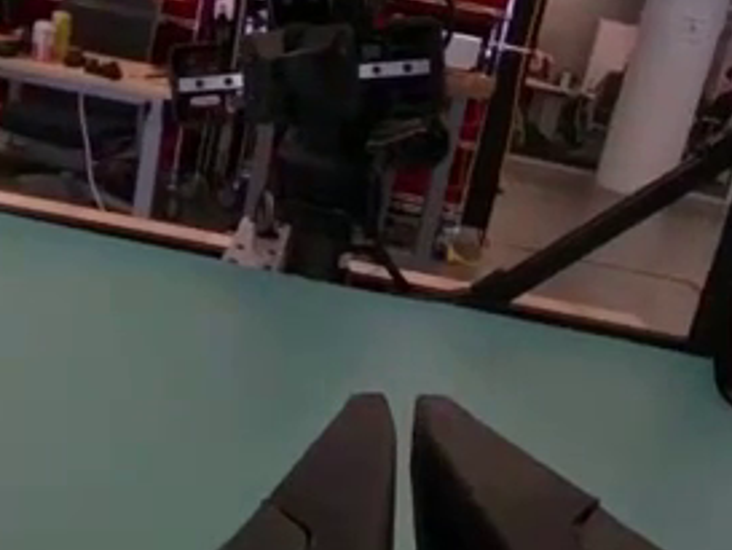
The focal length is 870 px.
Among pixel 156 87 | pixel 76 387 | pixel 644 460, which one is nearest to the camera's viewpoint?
pixel 76 387

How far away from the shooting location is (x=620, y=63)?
538.3 cm

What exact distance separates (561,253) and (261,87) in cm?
33.6

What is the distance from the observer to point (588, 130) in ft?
17.644

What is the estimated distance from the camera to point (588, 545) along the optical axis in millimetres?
68

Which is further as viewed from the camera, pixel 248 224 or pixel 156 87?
pixel 156 87

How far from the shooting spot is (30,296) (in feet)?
2.087

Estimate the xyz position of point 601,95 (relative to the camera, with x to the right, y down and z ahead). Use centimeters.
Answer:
(144.0, -110.3, 541.3)

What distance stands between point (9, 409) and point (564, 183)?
5149 mm

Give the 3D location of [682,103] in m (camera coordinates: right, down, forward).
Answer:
(1.885, -1.027, 5.288)

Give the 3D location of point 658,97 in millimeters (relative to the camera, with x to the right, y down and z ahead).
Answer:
(1753, -1066, 5322)

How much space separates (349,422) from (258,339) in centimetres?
56.2

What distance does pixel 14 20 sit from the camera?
10.993 feet

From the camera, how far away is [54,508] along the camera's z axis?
0.400 metres

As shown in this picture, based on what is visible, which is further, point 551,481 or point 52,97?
point 52,97

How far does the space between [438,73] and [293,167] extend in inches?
7.37

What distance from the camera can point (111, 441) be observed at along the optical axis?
469mm

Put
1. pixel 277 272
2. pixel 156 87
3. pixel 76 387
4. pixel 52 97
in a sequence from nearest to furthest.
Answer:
pixel 76 387 → pixel 277 272 → pixel 156 87 → pixel 52 97

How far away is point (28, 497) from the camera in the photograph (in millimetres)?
405

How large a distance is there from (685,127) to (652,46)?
0.519m

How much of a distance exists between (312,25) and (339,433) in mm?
534

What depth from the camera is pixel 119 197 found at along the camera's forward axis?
338.2cm

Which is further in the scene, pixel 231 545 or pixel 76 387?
pixel 76 387
